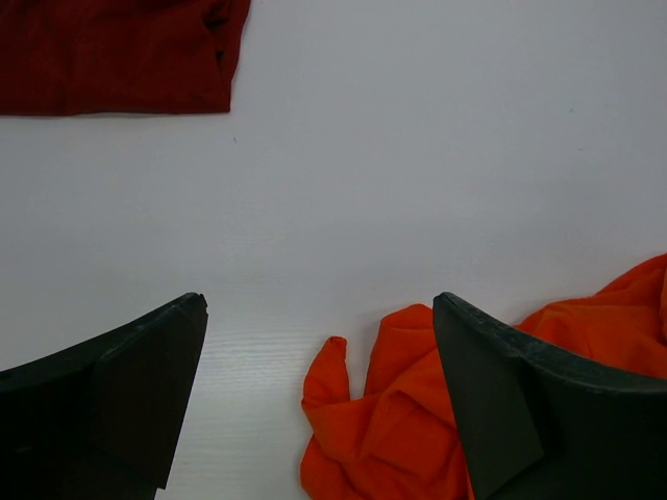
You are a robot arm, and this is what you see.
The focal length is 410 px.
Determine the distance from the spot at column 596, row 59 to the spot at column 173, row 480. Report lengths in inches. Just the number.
24.0
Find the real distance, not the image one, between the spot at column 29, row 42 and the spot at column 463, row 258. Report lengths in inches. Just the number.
18.4
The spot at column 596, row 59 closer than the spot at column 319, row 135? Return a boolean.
False
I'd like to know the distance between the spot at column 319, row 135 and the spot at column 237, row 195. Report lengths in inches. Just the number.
4.1
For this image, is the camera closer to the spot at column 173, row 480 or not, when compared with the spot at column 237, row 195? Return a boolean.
True
